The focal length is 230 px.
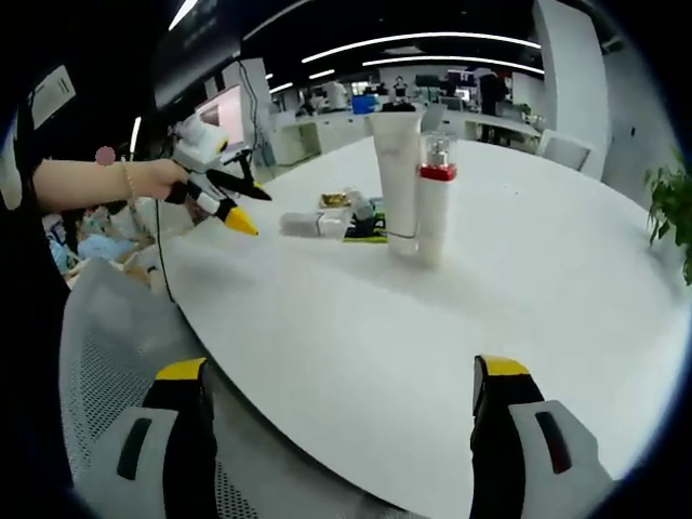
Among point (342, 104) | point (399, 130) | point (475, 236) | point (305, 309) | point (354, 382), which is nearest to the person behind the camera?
point (354, 382)

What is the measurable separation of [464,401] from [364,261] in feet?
0.726

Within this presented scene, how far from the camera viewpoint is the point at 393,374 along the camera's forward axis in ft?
0.621

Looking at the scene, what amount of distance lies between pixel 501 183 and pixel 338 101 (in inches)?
181.48

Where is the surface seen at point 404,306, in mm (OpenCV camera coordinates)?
(71, 51, 248)

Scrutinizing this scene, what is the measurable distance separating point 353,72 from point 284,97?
1.755 metres

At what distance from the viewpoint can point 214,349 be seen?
0.778 ft

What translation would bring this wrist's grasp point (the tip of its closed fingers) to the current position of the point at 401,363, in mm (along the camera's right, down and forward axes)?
(45, 42, 68)

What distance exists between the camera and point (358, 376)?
194mm

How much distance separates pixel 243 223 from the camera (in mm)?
293

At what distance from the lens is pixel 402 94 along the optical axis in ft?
13.691

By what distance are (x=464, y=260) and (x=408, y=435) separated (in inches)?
9.22

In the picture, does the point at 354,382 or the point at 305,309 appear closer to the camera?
the point at 354,382

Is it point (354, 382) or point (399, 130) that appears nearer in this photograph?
point (354, 382)

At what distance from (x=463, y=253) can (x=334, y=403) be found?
25.6 centimetres

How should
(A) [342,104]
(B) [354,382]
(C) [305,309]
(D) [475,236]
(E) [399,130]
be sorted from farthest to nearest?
(A) [342,104] → (D) [475,236] → (C) [305,309] → (E) [399,130] → (B) [354,382]

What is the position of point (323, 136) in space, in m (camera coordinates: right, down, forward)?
(-0.248, -1.695, 2.796)

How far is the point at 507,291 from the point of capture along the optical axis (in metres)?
0.229

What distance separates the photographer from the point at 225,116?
2.045 ft

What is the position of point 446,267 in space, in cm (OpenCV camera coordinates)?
(13.7, 0.9, 28.1)

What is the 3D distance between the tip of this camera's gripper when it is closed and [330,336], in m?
0.112

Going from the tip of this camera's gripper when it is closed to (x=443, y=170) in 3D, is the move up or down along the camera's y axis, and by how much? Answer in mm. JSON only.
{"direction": "up", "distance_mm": 148}

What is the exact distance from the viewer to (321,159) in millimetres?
814

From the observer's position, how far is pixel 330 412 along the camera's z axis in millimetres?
169

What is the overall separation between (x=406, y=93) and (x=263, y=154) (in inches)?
138.65

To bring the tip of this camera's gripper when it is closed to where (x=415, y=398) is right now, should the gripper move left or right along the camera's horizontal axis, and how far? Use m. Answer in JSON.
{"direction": "right", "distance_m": 0.053}

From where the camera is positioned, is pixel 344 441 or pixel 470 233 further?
pixel 470 233
